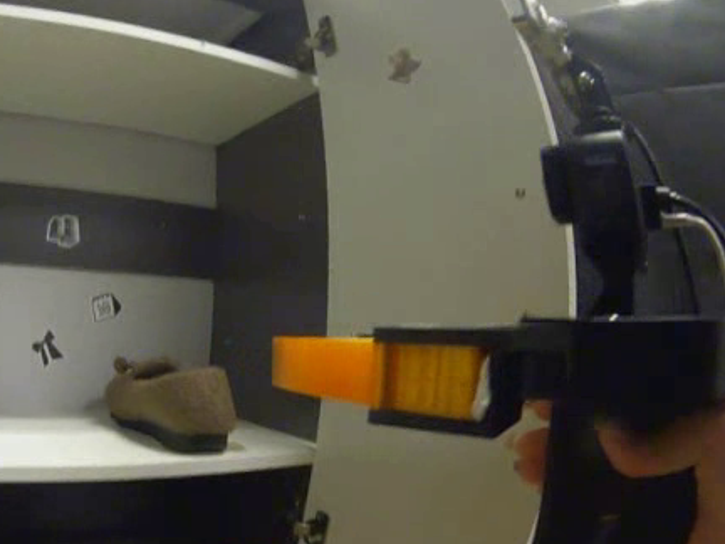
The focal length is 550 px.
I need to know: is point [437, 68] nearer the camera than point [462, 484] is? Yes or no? no
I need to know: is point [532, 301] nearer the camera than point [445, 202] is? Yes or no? yes
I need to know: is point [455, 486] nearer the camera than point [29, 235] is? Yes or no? yes
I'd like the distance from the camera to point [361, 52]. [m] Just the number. 0.552
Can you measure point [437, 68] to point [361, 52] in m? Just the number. 0.116
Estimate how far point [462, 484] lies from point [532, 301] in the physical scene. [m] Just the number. 0.166
